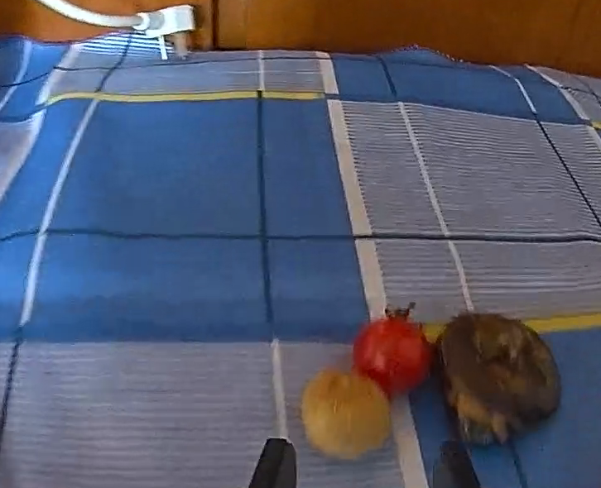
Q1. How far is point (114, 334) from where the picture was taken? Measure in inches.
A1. 6.7 in.

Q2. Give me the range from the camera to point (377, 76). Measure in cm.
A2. 30.4 cm.

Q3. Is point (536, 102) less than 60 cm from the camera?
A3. Yes.

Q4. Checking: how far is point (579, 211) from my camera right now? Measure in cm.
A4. 24.1 cm.

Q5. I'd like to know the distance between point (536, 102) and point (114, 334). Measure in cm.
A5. 29.3 cm.

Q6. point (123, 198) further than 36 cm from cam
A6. No.

